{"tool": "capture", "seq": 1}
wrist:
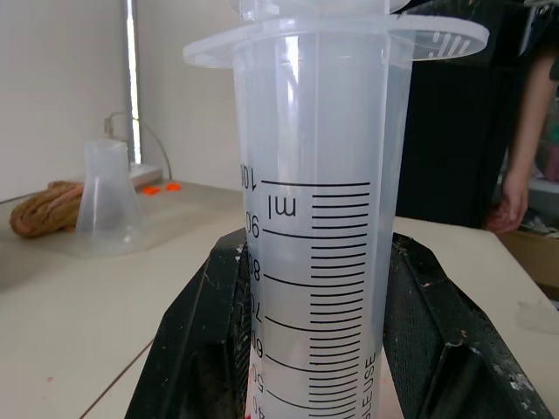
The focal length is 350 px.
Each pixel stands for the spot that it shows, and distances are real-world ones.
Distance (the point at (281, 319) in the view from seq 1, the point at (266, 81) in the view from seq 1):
5 centimeters
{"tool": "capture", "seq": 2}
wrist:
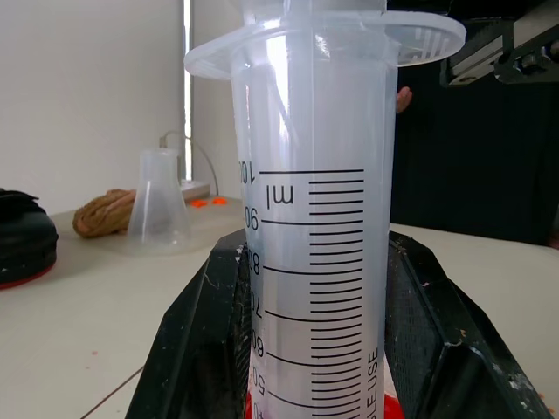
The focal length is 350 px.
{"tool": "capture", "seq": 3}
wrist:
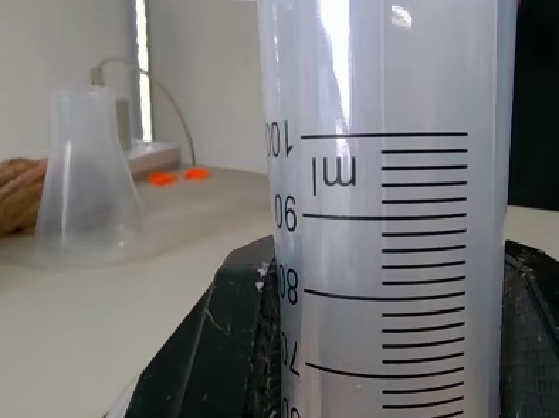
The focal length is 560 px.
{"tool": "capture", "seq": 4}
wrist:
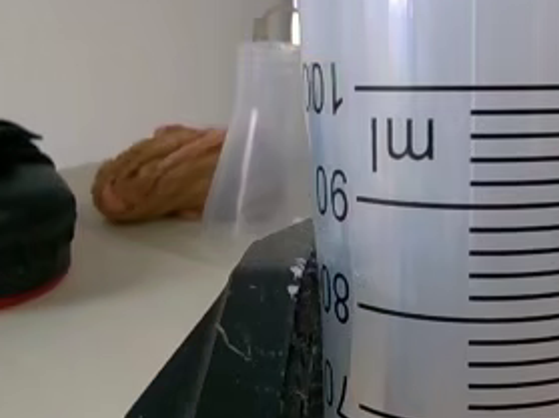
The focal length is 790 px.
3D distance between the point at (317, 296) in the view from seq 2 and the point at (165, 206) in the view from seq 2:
39 centimeters
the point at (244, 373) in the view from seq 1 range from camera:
8 centimeters
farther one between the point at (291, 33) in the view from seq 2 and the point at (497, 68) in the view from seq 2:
the point at (497, 68) in the view from seq 2
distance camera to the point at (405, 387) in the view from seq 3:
7 centimeters
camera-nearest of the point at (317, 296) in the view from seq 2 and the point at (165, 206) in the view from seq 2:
the point at (317, 296) in the view from seq 2
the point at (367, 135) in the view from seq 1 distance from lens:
7 centimeters
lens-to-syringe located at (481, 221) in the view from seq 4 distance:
7 centimeters
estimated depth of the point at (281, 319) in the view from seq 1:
8 centimeters
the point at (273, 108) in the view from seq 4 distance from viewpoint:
48 centimeters
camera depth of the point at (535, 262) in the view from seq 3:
8 centimeters
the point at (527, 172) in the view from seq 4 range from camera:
7 centimeters
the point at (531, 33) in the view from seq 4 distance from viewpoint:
7 centimeters
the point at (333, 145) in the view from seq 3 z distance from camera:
7 centimeters
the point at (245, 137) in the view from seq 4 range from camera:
50 centimeters
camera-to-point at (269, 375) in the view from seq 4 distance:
7 centimeters
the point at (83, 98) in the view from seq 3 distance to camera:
43 centimeters
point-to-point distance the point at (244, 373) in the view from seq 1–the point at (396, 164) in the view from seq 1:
6 centimeters
